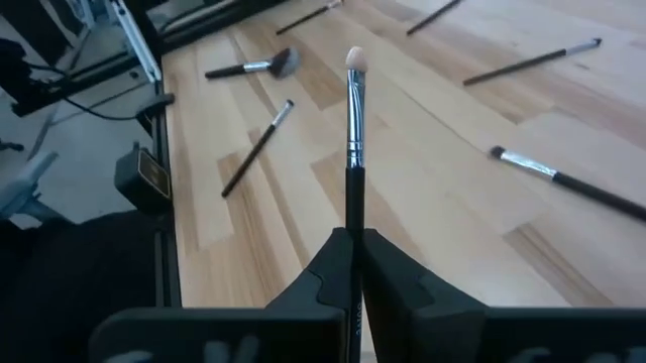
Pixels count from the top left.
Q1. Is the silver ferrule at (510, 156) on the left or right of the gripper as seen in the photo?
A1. Right

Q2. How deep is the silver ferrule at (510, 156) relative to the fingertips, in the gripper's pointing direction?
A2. 165mm

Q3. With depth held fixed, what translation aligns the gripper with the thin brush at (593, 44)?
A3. Right 266mm; up 72mm

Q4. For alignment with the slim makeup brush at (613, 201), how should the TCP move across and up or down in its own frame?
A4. Right 185mm; down 33mm

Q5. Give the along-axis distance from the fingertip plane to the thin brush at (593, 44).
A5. 271mm

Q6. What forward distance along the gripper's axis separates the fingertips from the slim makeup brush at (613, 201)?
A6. 108mm

